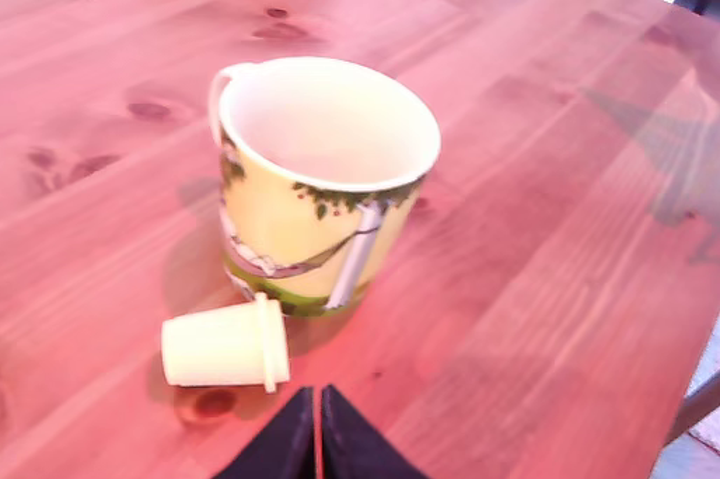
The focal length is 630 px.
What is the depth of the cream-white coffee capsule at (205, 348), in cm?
23.2
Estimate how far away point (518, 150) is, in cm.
38.0
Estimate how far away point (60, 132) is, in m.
0.33
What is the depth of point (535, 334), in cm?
28.5
